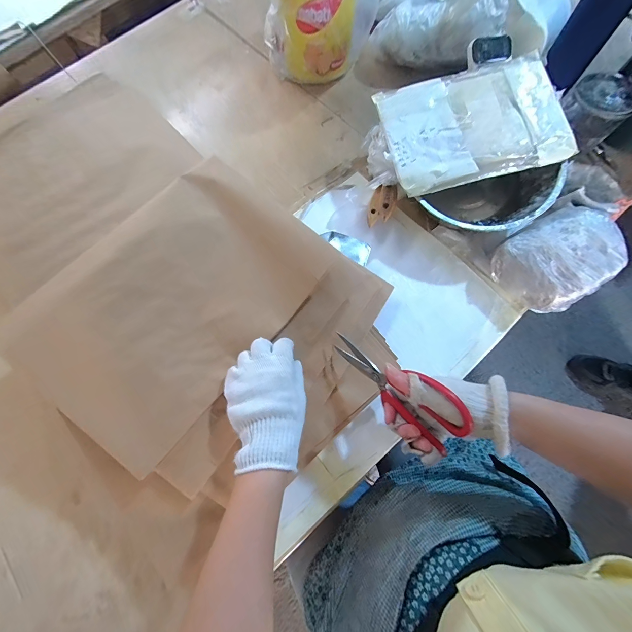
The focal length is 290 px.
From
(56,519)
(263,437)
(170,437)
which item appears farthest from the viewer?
(56,519)

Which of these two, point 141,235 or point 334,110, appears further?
point 334,110

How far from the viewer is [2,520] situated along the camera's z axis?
374 millimetres

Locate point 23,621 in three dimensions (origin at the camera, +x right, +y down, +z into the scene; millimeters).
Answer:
(-341, 356, 337)

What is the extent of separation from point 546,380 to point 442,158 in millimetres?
949

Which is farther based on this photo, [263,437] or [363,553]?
[363,553]

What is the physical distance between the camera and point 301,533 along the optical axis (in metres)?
0.357

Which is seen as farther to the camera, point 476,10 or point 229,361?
point 476,10

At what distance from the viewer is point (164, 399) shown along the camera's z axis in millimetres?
341

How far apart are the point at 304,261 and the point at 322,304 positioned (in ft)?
0.216

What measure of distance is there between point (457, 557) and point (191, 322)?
1.282ft

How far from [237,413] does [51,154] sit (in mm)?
531

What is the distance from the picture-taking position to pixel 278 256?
1.269 ft

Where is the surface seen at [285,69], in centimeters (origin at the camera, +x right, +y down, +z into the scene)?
(-6.1, -49.2, 57.6)

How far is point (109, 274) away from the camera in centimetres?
35.9

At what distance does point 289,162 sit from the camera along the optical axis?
1.750 ft

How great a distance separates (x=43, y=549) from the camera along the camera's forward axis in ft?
1.187

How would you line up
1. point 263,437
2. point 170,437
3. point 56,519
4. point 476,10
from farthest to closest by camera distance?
point 476,10 → point 56,519 → point 170,437 → point 263,437

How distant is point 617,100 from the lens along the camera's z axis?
1.310ft

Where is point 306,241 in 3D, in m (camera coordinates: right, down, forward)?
(-0.013, -0.101, 0.392)

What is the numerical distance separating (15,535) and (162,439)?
255 mm

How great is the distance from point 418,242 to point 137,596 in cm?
60.6

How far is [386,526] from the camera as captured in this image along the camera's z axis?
355 mm
